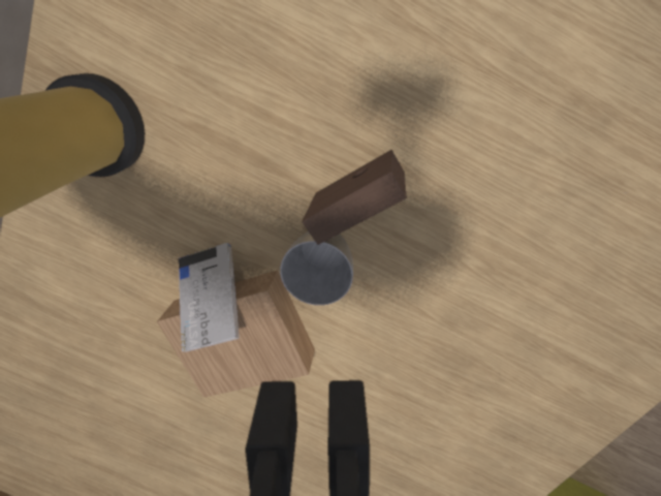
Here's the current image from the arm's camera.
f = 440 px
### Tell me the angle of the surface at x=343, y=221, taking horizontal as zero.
0°.

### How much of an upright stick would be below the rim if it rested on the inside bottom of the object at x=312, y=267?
5.1 centimeters.

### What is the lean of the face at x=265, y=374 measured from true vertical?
90°.

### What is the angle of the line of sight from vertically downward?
27°.

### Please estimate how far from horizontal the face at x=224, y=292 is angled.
45°.

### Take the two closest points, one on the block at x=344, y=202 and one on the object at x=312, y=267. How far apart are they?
0.5 centimeters.

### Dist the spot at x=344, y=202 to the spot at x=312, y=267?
12.1 centimeters.

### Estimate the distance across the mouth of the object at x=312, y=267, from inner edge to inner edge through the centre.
6.2 centimeters.

